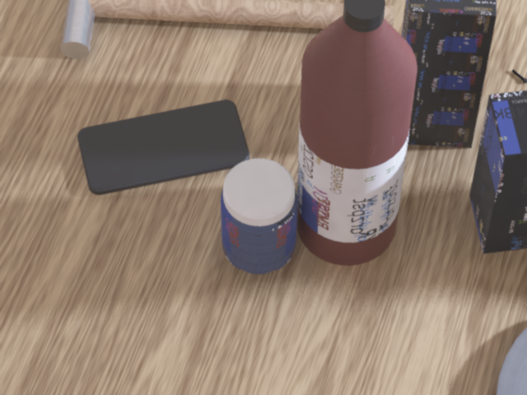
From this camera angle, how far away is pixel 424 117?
1538 mm

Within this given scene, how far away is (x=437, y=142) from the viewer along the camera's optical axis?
1571 millimetres

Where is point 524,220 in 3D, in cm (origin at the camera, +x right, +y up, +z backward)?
(22.0, -1.9, -147.7)

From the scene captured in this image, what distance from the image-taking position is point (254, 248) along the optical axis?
57.63 inches

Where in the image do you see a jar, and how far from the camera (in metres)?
(258,216), 1.427 metres

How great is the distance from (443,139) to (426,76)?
0.10 m

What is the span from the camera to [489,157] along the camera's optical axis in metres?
1.44

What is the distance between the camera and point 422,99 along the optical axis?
59.63 inches

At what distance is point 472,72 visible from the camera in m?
1.48

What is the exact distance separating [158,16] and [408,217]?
307mm

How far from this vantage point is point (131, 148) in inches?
61.60

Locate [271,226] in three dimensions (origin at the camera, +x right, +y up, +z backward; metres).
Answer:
(0.006, -0.024, -1.441)

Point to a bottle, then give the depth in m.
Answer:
[353, 134], 1.338 m

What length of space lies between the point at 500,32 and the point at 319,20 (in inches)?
6.74

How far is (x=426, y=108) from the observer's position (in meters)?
1.53

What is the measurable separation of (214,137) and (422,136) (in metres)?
0.19

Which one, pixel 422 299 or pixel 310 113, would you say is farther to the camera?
pixel 422 299

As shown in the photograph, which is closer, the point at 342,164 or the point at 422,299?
the point at 342,164
